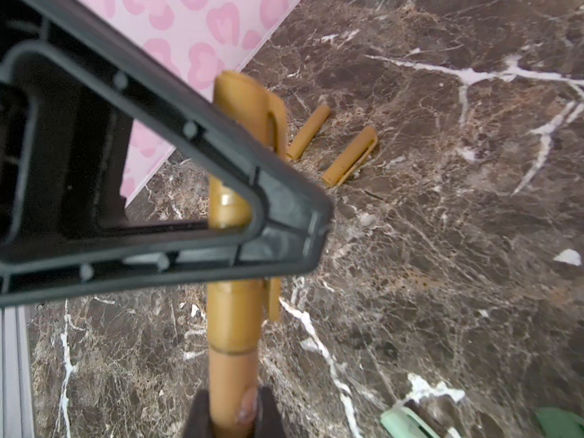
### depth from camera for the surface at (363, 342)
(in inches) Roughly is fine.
10 inches.

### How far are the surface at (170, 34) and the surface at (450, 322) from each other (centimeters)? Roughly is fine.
44 centimeters.

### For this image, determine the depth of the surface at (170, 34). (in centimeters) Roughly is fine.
43 centimeters.

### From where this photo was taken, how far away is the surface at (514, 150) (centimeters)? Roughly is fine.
26 centimeters.

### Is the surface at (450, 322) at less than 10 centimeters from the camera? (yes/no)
No.

